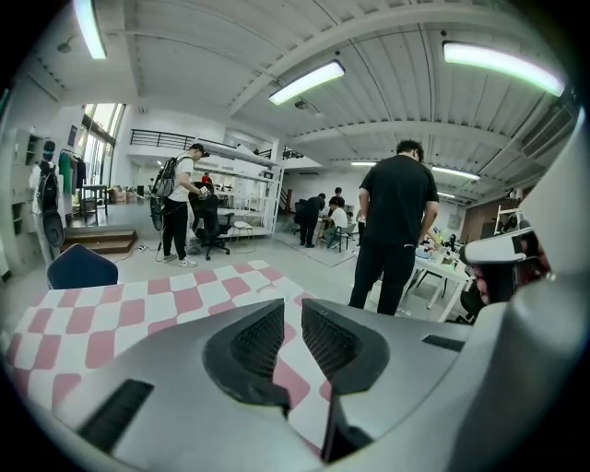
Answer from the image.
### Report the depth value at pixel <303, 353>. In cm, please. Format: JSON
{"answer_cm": 21}

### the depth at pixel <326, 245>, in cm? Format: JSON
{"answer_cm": 375}

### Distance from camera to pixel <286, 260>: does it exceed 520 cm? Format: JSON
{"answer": false}

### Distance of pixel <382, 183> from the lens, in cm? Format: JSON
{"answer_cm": 90}

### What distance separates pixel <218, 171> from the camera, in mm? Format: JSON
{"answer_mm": 2308}

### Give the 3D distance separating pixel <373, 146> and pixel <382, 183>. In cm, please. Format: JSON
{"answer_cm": 320}

